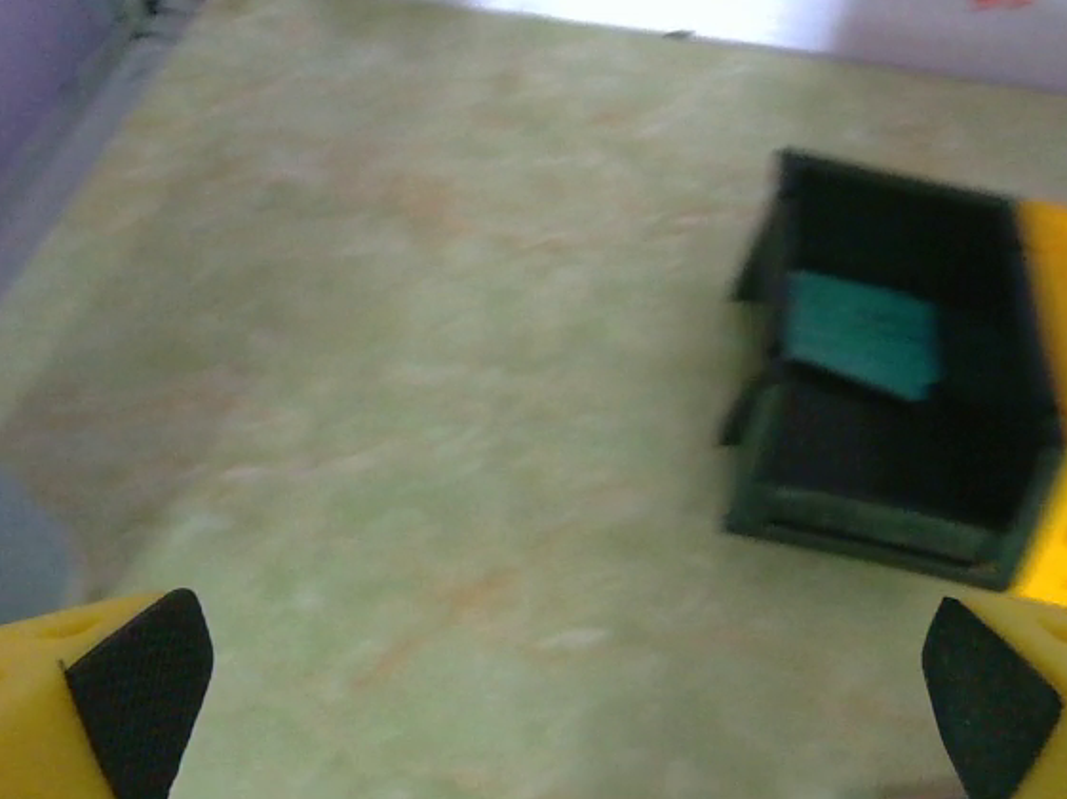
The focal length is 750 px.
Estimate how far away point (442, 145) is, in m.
0.46
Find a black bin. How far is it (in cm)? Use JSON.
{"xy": [1007, 373], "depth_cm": 32.3}
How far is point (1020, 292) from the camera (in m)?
0.33
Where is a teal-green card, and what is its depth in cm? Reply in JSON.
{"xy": [864, 331], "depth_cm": 38.6}
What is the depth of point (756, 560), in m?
0.33
